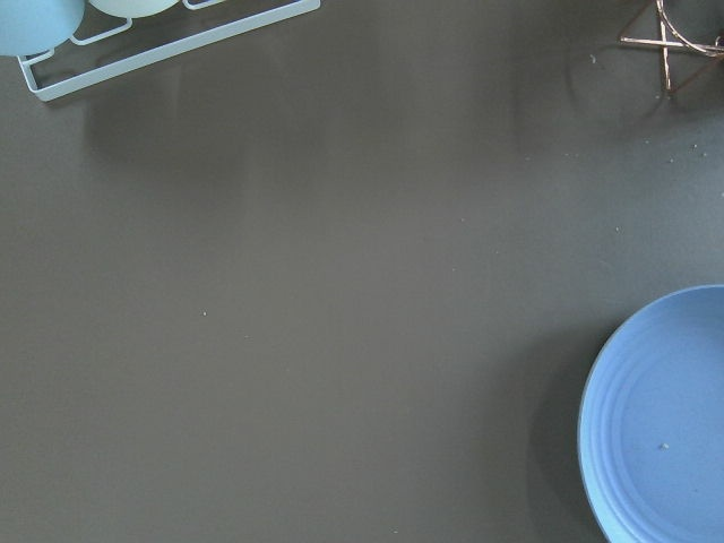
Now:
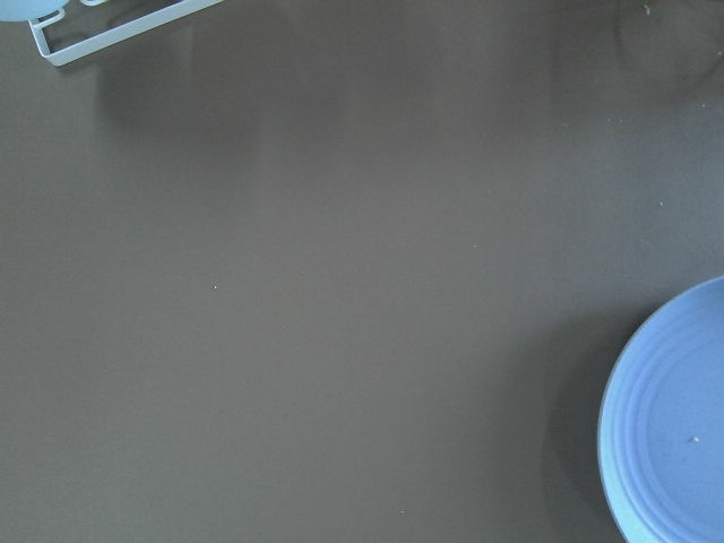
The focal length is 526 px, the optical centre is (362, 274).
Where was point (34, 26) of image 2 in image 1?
[23, 63]
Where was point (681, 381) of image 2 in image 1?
[648, 391]
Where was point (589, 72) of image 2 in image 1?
[547, 113]
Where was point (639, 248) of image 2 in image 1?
[601, 269]
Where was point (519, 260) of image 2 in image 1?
[494, 282]
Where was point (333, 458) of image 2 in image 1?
[322, 481]
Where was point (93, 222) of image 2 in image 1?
[77, 251]
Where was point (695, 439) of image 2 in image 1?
[664, 446]
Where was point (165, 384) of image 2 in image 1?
[150, 412]
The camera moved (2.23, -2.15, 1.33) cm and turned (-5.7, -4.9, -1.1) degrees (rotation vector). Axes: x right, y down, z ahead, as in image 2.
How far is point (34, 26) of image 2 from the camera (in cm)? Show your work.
Same point in image 1: (23, 63)
Lens distortion: small
Corrected for the turn = (23, 63) rotated by (5.7, 4.9, 1.1) degrees = (74, 6)
Disparity in x = 74 - 34 = 40 px
Pixels from centre = 74 - 362 = -288 px
Depth = (focal length * move right - pixels from centre * move ahead) / disparity = (526 * 2.23 - (-288) * 1.33) / 40 = (1172.98 - (-383.04)) / 40 = 1556.02 / 40 = 38.9 cm
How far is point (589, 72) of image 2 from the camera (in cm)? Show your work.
Same point in image 1: (547, 113)
Lens distortion: small
Corrected for the turn = (547, 113) rotated by (5.7, 4.9, 1.1) degrees = (611, 51)
Disparity in x = 611 - 589 = 22 px
Pixels from centre = 611 - 362 = 249 px
Depth = (focal length * move right - pixels from centre * move ahead) / disparity = (526 * 2.23 - 249 * 1.33) / 22 = (1172.98 - 331.17) / 22 = 841.81 / 22 = 38.3 cm
